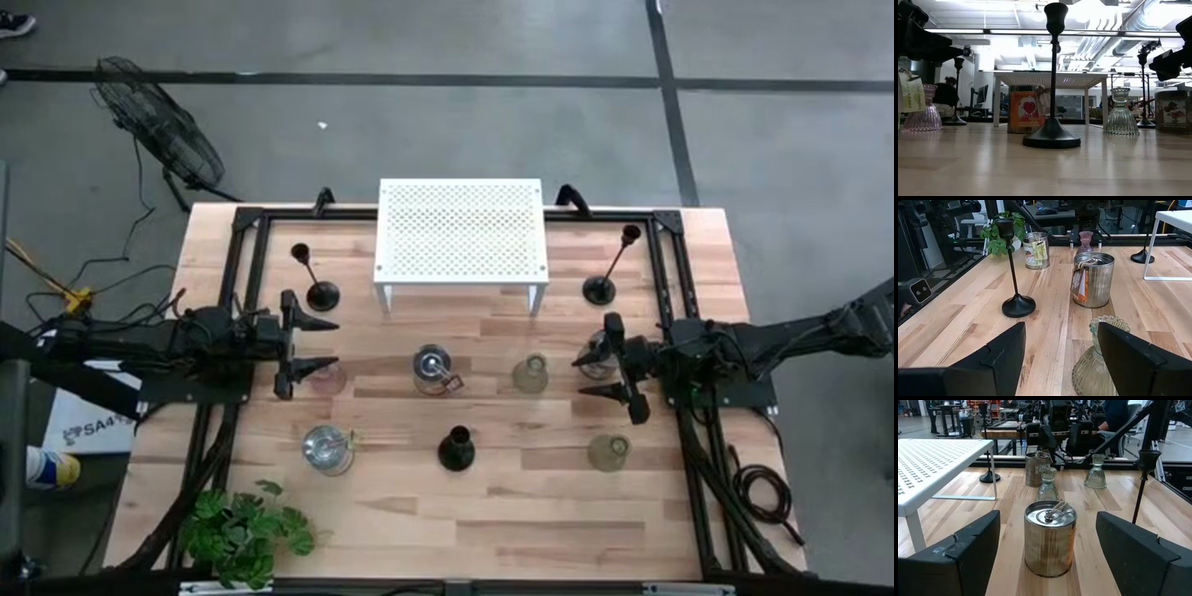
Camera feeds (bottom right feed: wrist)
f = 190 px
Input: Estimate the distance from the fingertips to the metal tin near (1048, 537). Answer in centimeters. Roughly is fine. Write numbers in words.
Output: sixteen centimetres
